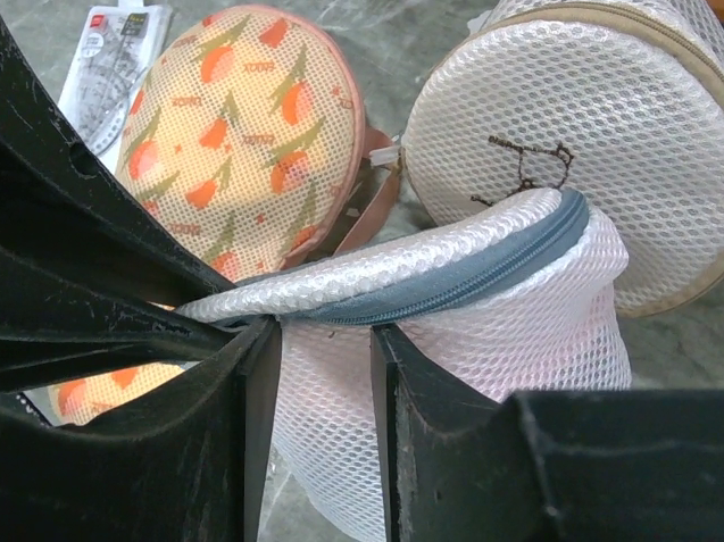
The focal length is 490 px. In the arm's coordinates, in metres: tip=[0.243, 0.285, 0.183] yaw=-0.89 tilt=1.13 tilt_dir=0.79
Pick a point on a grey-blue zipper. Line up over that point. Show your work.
Grey-blue zipper: pixel (504, 264)
Where the gripper would land: (325, 328)
Offset right in the picture: about 0.051 m
Offset up in the picture: about 0.014 m
Picture right, in the arm's axes = (cos(yaw), sin(yaw)) = (cos(-0.89), sin(-0.89)) = (0.629, -0.777)
Picture up, in the arm's axes = (-sin(yaw), cos(yaw)) = (0.777, 0.629)
Move = offset right * picture right + offset up * picture up = 0.051 * (0.629, -0.777) + 0.014 * (0.777, 0.629) = (0.043, -0.031) m
Goal = tip + move = (0.243, 0.285) + (0.043, -0.031) = (0.286, 0.254) m
Distance to move = sqrt(0.043^2 + (-0.031)^2) = 0.053 m
Lined up before the move (within 0.02 m)? 0.053 >= 0.02, so no
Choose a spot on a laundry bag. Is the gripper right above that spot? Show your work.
Laundry bag: pixel (594, 98)
Where the gripper would land: (325, 328)
Offset right in the picture: about 0.097 m
Offset up in the picture: about 0.094 m
Picture right, in the arm's axes = (cos(yaw), sin(yaw)) = (cos(-0.89), sin(-0.89)) = (0.629, -0.777)
Picture up, in the arm's axes = (-sin(yaw), cos(yaw)) = (0.777, 0.629)
Move = offset right * picture right + offset up * picture up = 0.097 * (0.629, -0.777) + 0.094 * (0.777, 0.629) = (0.134, -0.016) m
Goal = tip + move = (0.243, 0.285) + (0.134, -0.016) = (0.377, 0.269) m
Distance to move = sqrt(0.134^2 + (-0.016)^2) = 0.135 m
Lined up (within 0.02 m)? 0.135 >= 0.02, so no
